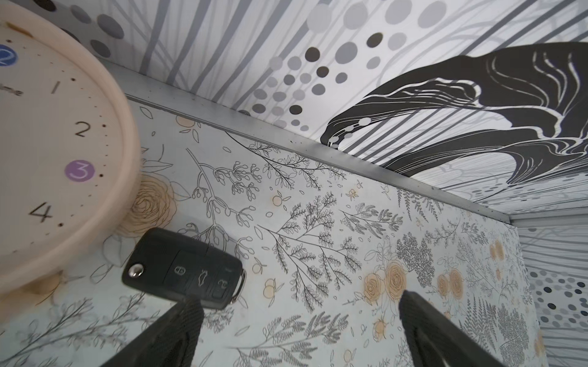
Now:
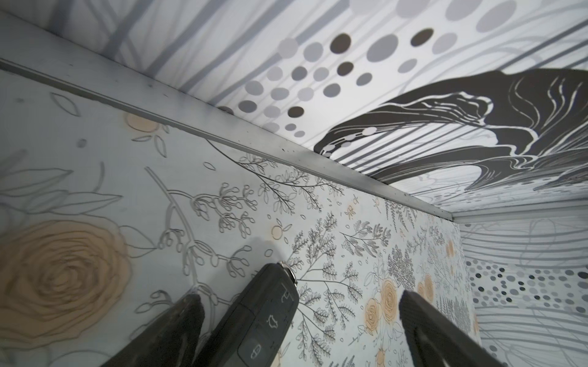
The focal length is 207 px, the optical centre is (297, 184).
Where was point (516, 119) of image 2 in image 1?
[518, 98]
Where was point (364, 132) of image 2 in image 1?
[360, 123]
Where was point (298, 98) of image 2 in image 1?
[294, 98]
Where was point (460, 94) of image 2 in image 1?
[437, 80]
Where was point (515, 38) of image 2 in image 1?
[466, 26]
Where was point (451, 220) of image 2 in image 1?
[506, 222]
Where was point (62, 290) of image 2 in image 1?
[142, 208]
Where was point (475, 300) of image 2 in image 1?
[543, 318]
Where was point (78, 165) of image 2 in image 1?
[151, 145]
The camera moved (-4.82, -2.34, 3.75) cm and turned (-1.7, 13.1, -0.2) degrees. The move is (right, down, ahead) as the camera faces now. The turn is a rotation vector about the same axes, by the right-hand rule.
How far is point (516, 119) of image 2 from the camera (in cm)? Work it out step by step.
Match in image 1: (518, 98)
Lens distortion: small
Without the rotation = (518, 98) rotated by (1.7, -13.1, 0.2) degrees = (437, 107)
Parallax in x = 437 − 516 = -79 px
Pixels from centre = 437 − 297 = 140 px
Depth = (focal length × move right − pixels from centre × move ahead) ÷ parallax = (207 × (-4.82) − 140 × 3.75) ÷ (-79) = (-997.74 − 525) ÷ (-79) = -1522.74 ÷ (-79) = 19.3 cm
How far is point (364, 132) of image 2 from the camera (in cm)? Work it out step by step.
Match in image 1: (360, 123)
Lens distortion: small
Without the rotation = (360, 123) rotated by (1.7, -13.1, 0.2) degrees = (311, 119)
Parallax in x = 311 − 364 = -53 px
Pixels from centre = 311 − 297 = 14 px
Depth = (focal length × move right − pixels from centre × move ahead) ÷ parallax = (207 × (-4.82) − 14 × 3.75) ÷ (-53) = (-997.74 − 52.5) ÷ (-53) = -1050.24 ÷ (-53) = 19.8 cm
